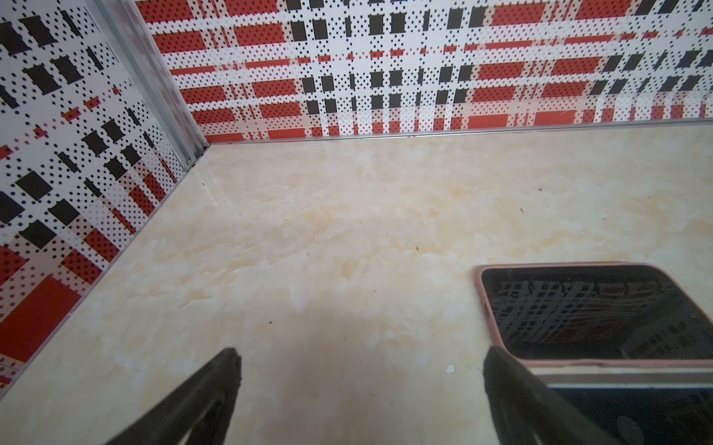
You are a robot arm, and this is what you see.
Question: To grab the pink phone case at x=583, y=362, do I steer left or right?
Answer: right

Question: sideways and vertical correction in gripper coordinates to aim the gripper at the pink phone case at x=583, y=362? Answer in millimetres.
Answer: right 149mm, then down 66mm

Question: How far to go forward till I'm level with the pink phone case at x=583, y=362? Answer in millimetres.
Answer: approx. 46mm

